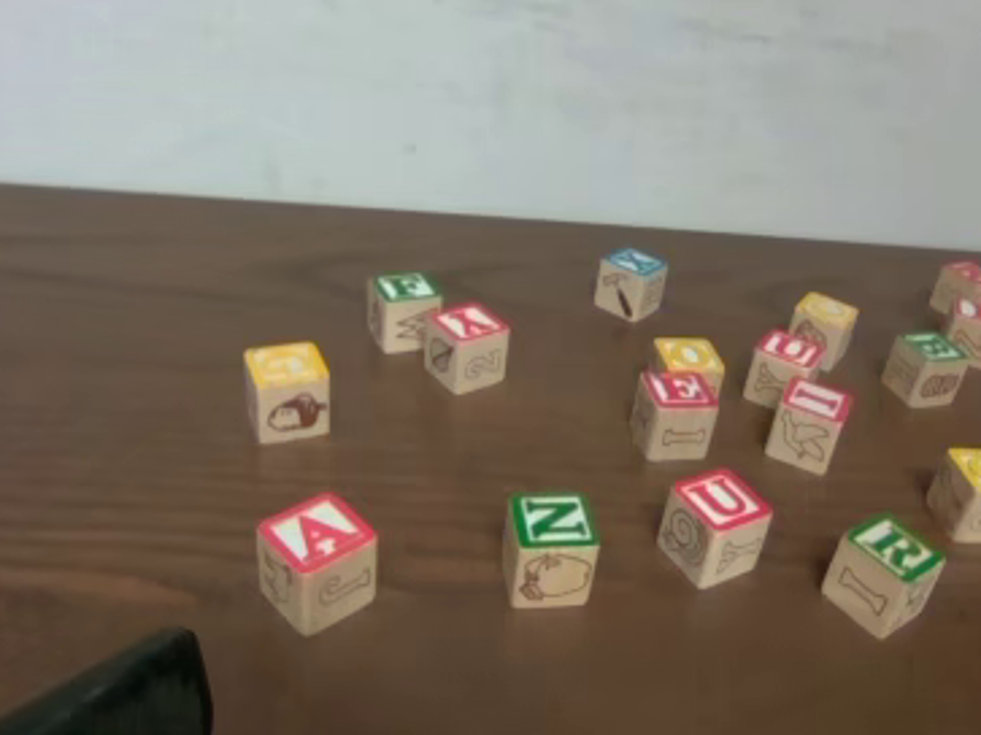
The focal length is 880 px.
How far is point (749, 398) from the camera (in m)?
0.46
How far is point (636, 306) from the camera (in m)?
0.51
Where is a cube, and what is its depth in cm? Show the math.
Location: (717, 514)
Endpoints: (674, 487), (752, 566)
Span in pixels = sqrt((752 - 674)**2 + (566 - 487)**2) = 111 px
Physical span ~ 4.5 cm
Distance = focal length * physical span / span in pixels = 880 * 4.5 / 111 = 35.7 cm
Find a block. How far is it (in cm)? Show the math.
Location: (314, 541)
Endpoints: (262, 590), (373, 535)
Span in pixels = sqrt((373 - 262)**2 + (590 - 535)**2) = 124 px
Physical span ~ 4.2 cm
Distance = focal length * physical span / span in pixels = 880 * 4.2 / 124 = 29.8 cm
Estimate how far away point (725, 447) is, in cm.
42.2
